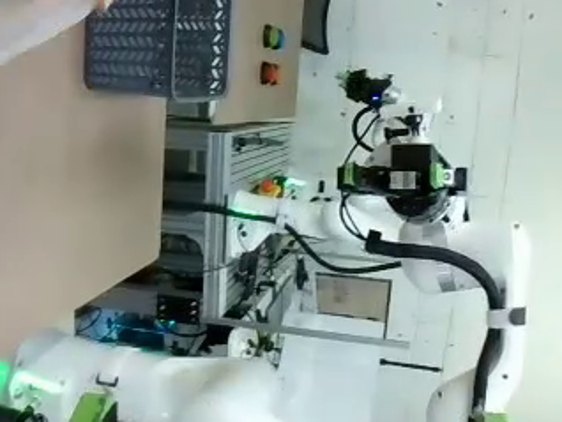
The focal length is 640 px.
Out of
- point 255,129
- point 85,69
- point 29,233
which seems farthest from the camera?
point 255,129

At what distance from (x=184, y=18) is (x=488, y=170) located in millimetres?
2813

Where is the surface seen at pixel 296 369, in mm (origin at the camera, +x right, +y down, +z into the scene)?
(51, 522, 2066)

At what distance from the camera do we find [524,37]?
127.34 inches

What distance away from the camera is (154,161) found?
103.6 centimetres

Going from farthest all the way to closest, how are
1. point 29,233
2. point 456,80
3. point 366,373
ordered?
point 456,80, point 366,373, point 29,233

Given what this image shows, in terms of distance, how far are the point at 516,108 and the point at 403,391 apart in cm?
173.5

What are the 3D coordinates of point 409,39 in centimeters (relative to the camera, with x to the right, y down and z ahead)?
(70.9, -95.3, 342.6)

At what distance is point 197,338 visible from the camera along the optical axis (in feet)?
6.862

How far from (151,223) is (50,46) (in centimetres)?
40.9

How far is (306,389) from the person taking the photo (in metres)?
2.036

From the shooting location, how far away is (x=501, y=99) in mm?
3314

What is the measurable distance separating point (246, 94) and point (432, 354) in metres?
1.957

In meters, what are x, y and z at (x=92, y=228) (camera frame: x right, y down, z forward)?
(-0.259, 0.022, 0.857)

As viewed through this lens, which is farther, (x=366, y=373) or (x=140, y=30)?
(x=366, y=373)

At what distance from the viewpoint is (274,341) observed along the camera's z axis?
2166 mm

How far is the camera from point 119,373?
35.06 inches

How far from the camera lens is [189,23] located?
86.7 cm

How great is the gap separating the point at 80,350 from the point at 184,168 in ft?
4.247

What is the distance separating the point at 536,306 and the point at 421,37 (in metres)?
1.618

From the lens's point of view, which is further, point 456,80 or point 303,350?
point 456,80

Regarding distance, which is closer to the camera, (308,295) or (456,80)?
(308,295)

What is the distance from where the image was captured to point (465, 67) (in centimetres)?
334.9
